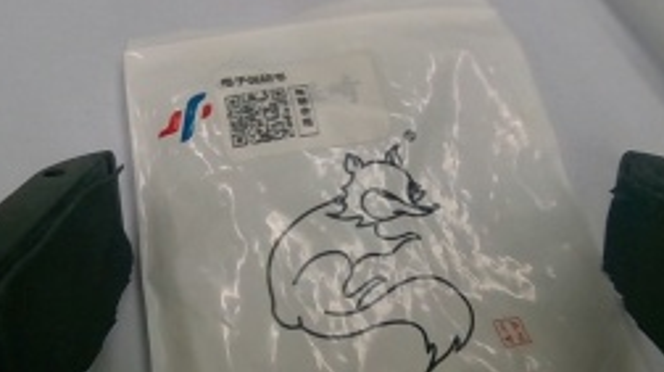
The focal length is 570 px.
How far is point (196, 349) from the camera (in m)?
0.09
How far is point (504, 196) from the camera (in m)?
0.11
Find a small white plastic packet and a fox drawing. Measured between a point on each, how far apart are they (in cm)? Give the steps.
Small white plastic packet: pixel (388, 320), depth: about 9.6 cm
Fox drawing: pixel (354, 283), depth: about 9.8 cm
Offset across the image: about 0.8 cm
Depth offset = 9.8 - 9.6 = 0.2 cm
Distance = sqrt(offset across the image^2 + depth offset^2) = sqrt(0.8^2 + 0.2^2) = 0.8 cm
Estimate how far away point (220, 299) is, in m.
0.10
